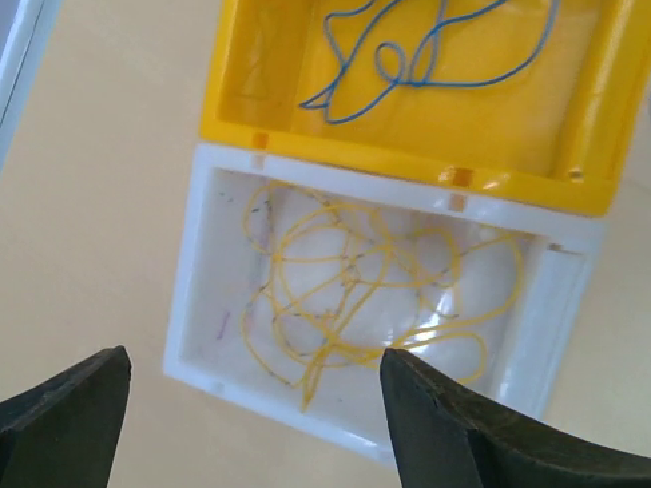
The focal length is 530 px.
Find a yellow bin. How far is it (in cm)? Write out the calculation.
Pixel: (245, 52)
Opposite edges: (222, 14), (642, 95)
Span in the image = √((642 - 222)² + (95 - 14)²) = 428 px
Real span ≈ 17.8 cm
Distance from the camera = focal length × real span / span in the image = 530 × 17.8 / 428 = 22.0 cm
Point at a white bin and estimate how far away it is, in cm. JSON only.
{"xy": [210, 273], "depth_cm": 27.2}
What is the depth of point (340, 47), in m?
0.284
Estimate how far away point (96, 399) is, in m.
0.122
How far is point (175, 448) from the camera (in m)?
0.379
